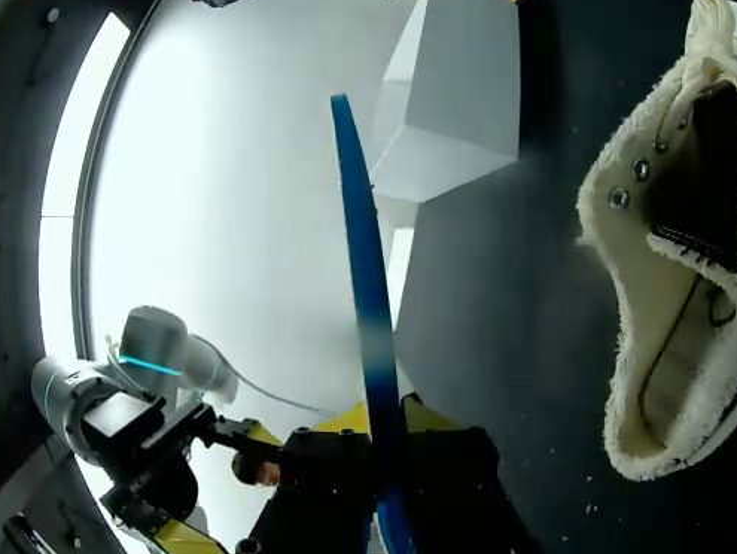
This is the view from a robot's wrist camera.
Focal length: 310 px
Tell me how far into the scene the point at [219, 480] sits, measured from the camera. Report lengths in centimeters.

It's roughly 139.9 centimeters from the lens.

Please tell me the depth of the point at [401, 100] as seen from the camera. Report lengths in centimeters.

Roughly 64.2 centimeters.

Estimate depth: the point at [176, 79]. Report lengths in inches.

Depth: 51.6 inches.

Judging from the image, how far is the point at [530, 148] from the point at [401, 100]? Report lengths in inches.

17.6 inches or so.

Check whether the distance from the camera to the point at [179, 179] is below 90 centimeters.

no

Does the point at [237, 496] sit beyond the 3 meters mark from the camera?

no

